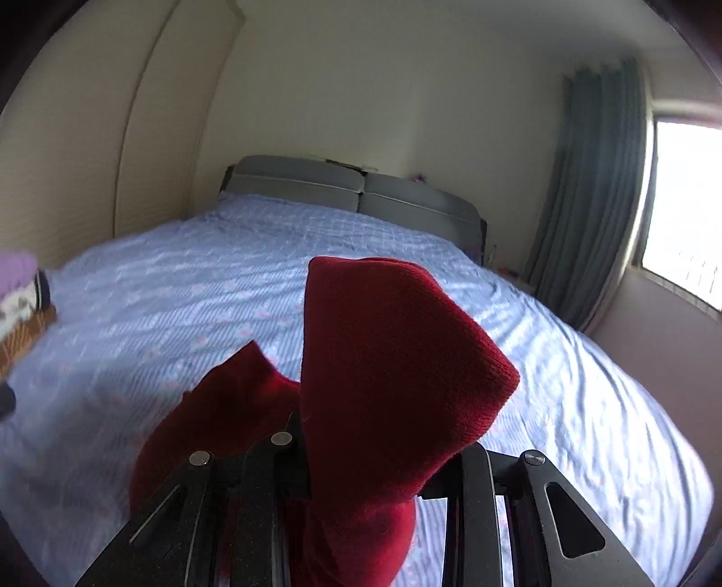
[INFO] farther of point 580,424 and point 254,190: Point 254,190.
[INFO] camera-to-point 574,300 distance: 1.47 metres.
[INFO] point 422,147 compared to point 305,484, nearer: Point 305,484.
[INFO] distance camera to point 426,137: 1.80 metres.
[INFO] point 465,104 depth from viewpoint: 1.68 metres.
